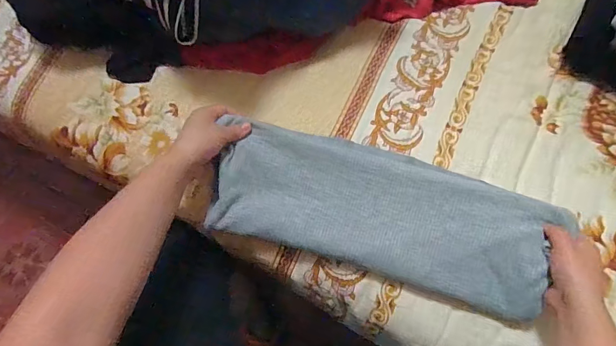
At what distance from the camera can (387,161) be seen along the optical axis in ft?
1.705

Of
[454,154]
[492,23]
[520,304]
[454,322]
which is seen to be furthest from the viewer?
[492,23]

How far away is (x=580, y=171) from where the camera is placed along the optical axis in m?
0.550

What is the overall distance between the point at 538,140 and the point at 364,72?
269mm

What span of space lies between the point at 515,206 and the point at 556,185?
0.338ft

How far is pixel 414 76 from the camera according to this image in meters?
0.593

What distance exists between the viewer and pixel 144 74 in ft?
2.013

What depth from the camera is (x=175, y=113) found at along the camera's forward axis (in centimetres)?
57.9

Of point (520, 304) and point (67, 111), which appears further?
point (67, 111)

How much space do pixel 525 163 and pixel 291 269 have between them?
0.361m

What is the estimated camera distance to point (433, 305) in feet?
1.655

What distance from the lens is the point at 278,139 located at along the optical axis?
52.9cm

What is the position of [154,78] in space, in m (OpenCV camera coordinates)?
(-0.233, -0.143, 0.597)

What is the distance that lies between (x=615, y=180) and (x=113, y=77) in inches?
29.21

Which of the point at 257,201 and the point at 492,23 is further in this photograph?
the point at 492,23

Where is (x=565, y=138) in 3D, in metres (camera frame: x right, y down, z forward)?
(0.370, -0.049, 0.566)

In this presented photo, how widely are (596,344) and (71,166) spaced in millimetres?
683

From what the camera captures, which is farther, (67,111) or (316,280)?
(67,111)

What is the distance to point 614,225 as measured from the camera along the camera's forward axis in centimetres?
51.9

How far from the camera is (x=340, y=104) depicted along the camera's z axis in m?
0.583

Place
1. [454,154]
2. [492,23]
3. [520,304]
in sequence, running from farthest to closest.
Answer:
[492,23], [454,154], [520,304]

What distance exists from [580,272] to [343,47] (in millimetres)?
439

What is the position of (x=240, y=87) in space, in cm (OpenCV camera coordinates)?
(-10.7, -13.6, 62.7)
